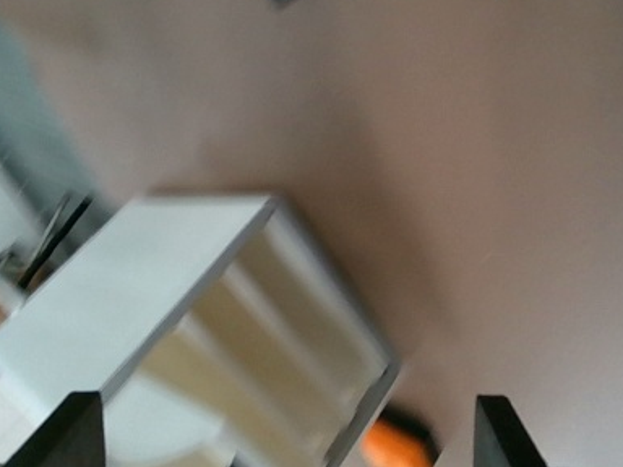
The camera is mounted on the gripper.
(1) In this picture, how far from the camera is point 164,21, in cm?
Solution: 55.2 centimeters.
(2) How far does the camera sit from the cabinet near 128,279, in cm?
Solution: 68.0 centimeters.
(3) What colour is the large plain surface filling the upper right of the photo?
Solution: It is a pinkish brown.
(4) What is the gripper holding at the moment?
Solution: Nothing
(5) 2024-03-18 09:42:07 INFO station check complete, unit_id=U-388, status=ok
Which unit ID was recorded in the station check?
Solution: U-388
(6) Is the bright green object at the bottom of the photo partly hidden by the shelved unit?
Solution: That object is orange, not green.
